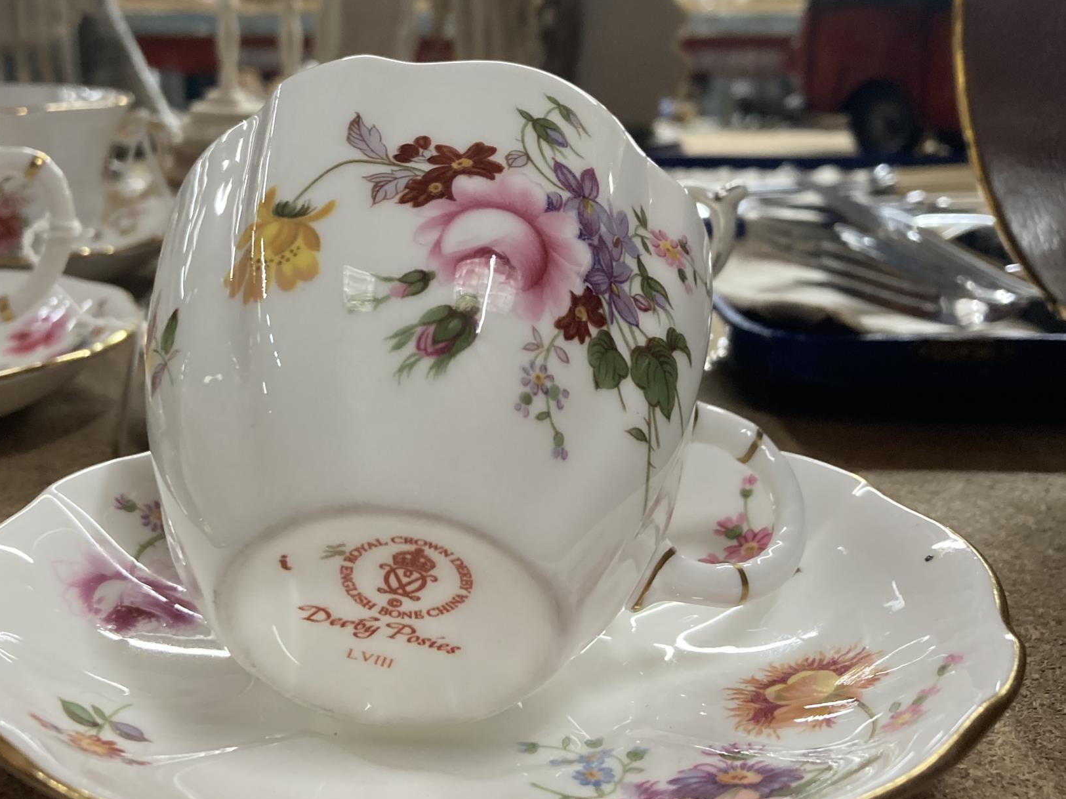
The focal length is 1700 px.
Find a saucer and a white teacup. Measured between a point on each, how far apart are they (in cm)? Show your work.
Saucer: at (517, 776), depth ≈ 20.2 cm
White teacup: at (433, 386), depth ≈ 20.0 cm
Difference across the image ≈ 4.8 cm
Depth difference = 20.2 − 20.0 = 0.2 cm
Straight-line distance = √(difference across the image² + depth difference²) = √(4.8² + 0.2²) = 4.8 cm
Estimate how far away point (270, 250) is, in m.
0.210
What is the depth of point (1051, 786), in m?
0.212
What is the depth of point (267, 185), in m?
0.215
